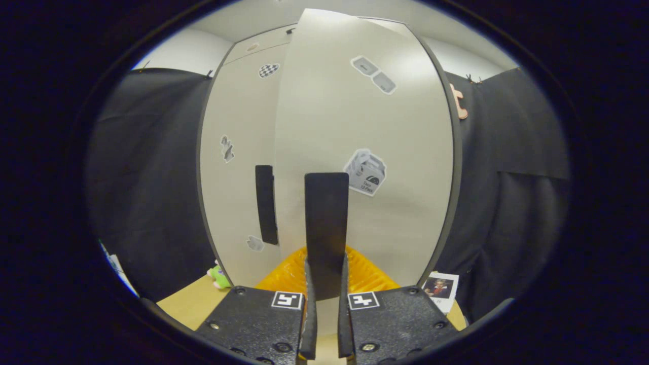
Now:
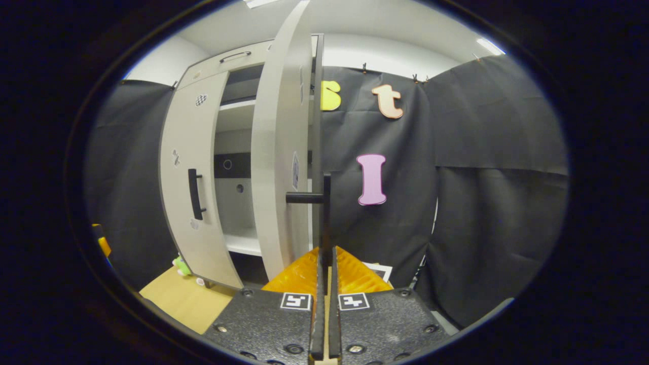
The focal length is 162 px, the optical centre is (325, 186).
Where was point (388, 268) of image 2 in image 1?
[455, 277]
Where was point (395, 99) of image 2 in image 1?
[459, 99]
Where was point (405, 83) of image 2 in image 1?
[463, 83]
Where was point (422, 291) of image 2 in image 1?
[461, 297]
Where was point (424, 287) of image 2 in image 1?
[464, 293]
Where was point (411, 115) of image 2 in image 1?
[474, 116]
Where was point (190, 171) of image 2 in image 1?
[260, 169]
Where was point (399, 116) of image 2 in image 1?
[464, 117]
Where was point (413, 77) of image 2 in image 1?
[468, 77]
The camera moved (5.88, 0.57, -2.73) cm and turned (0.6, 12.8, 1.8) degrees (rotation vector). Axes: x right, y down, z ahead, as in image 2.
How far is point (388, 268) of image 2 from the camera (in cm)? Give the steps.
Match in image 1: (455, 277)
Lens distortion: too large to triangulate
Estimated depth ≈ 18.9 cm
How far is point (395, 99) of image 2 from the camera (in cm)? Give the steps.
Match in image 1: (459, 99)
Lens distortion: too large to triangulate
Estimated depth ≈ 25.8 cm
